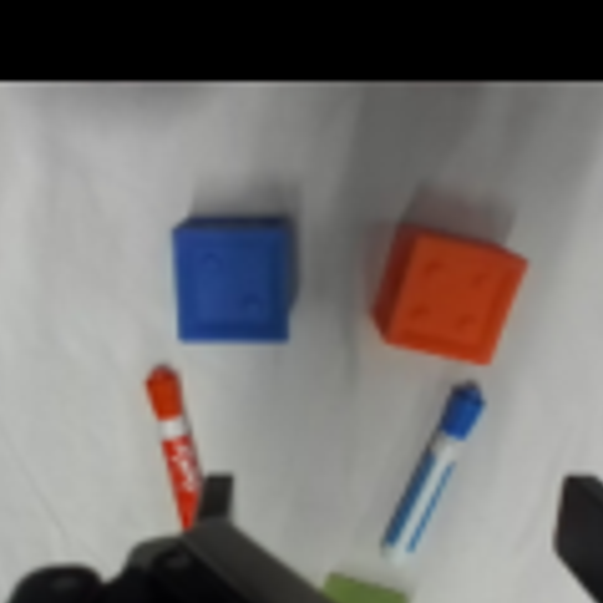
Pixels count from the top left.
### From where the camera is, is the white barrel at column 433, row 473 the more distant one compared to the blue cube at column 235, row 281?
yes

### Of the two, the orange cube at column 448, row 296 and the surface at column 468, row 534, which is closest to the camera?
the orange cube at column 448, row 296

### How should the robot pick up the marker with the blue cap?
Grip it gently across the middle of its barrel, so the cap isn't pulled off.

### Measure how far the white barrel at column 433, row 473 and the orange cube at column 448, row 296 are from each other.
approx. 129 millimetres

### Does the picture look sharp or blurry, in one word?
Blurry

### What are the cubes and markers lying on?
They are lying on a pale, whitish-grey surface that looks like cloth.

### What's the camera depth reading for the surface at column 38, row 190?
approx. 334 millimetres

